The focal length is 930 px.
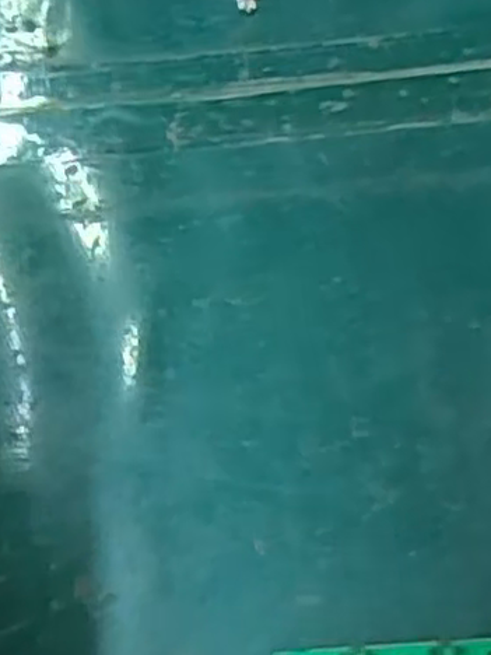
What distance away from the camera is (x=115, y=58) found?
0.359 meters

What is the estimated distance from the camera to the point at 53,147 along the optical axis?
1.095ft

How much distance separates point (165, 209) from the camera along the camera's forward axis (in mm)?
320

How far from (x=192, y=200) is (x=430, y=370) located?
0.326 feet

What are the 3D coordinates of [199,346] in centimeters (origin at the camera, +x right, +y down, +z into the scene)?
(-1.5, 0.6, 29.4)

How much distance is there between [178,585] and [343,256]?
0.122 metres

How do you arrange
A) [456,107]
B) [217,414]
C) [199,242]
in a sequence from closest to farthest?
[217,414] → [199,242] → [456,107]

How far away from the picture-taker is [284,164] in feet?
1.090

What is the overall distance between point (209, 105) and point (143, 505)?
6.18 inches

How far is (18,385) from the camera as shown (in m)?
0.285

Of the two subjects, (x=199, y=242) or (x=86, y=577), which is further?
(x=199, y=242)

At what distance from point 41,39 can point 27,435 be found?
17.3 cm

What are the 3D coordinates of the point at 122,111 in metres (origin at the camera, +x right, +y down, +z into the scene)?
(-0.047, -0.082, 0.344)

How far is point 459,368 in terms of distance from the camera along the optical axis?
29.1cm

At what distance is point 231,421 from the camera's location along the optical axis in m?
0.280

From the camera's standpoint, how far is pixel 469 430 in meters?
0.280

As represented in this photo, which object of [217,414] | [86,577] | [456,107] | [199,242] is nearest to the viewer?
[86,577]

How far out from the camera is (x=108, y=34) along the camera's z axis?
0.364 m

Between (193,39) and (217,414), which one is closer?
(217,414)

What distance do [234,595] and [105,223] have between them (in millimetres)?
133

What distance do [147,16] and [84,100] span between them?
0.170 ft

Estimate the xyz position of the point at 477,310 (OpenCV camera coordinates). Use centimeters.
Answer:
(7.3, -0.6, 30.1)

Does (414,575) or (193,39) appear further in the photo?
(193,39)
